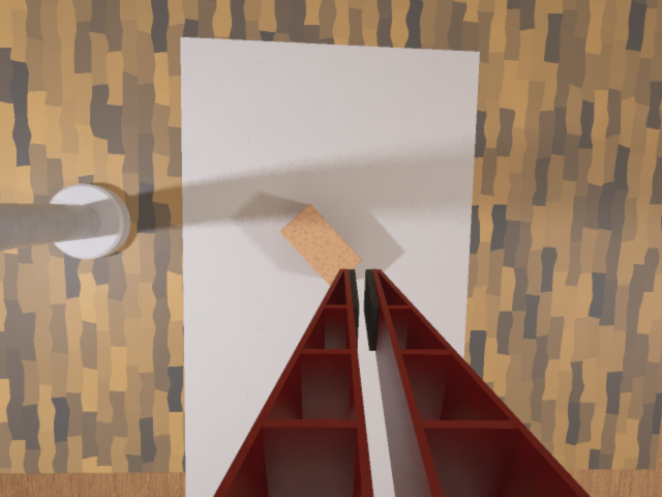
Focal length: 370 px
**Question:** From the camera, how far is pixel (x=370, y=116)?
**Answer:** 470 millimeters, roughly.

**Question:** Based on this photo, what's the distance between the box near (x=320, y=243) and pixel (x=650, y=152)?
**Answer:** It comes to 461 millimeters.

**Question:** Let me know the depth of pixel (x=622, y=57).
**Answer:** It's roughly 482 millimeters from the lens.

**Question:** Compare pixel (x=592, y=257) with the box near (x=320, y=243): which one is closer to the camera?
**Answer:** The box near (x=320, y=243) is closer to the camera.

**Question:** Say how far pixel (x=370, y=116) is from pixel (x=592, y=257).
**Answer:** Looks like 354 millimeters.

